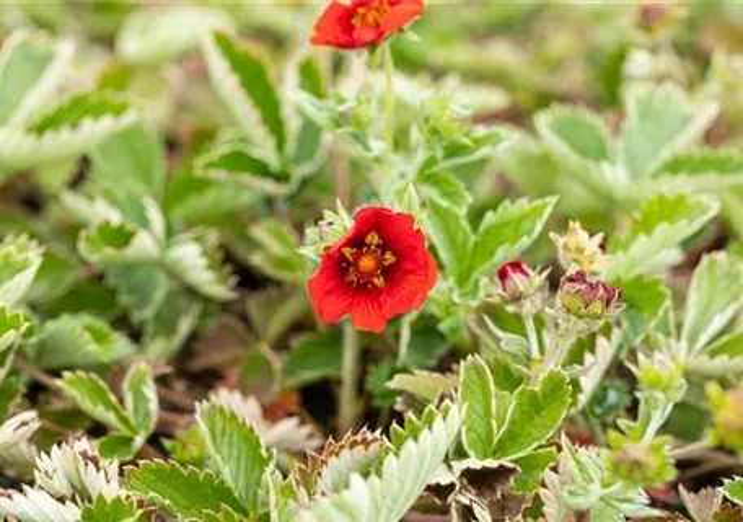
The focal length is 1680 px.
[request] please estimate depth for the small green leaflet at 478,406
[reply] 0.376 m
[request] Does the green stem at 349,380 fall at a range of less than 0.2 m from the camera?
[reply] Nope
